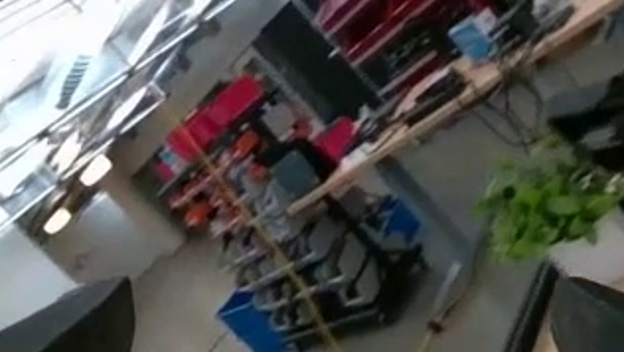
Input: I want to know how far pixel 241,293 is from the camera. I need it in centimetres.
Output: 398.8 centimetres
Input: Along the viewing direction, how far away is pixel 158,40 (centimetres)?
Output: 532.9 centimetres
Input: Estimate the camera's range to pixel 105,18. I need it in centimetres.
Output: 500.7 centimetres
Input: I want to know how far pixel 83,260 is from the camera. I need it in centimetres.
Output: 511.5 centimetres
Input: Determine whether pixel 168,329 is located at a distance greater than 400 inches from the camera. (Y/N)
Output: N
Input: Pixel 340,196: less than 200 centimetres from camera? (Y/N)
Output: N
